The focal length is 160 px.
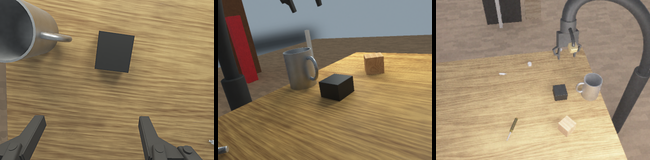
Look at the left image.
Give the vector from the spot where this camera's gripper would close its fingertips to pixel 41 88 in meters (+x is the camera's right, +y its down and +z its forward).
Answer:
(-0.130, -0.010, 0.226)

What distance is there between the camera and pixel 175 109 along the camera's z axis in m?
0.363

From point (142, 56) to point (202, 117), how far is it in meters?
0.210

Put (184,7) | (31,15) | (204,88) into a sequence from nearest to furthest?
(31,15)
(184,7)
(204,88)

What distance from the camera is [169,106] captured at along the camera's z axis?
0.361 meters

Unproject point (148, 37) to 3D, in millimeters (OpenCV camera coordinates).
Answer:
(85, -87, 320)

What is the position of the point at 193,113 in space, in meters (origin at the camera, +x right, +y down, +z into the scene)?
(0.201, 0.078, 0.368)

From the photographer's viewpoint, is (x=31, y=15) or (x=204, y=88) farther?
(x=204, y=88)

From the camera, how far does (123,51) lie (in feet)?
0.923

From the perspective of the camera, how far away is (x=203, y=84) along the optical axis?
1.150 feet

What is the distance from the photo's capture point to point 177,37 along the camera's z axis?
1.058ft

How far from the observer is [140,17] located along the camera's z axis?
310 millimetres

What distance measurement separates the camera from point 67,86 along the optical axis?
0.341m

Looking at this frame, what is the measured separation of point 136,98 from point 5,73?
0.923 meters

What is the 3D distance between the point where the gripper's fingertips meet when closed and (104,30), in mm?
237

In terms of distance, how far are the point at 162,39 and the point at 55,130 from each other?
31.1 cm

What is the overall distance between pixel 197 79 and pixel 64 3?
31.7 cm

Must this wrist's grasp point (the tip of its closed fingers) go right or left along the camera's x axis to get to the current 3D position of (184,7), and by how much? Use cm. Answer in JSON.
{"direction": "right", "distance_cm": 16.2}

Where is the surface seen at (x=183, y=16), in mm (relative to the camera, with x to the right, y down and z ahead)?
(153, -125, 313)

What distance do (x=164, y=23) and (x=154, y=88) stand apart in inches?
5.30

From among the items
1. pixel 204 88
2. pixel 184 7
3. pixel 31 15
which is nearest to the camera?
pixel 31 15

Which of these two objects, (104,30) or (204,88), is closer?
(104,30)

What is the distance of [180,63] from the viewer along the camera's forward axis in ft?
1.103

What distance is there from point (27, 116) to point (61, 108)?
0.078 meters

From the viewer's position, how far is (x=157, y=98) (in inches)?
13.97
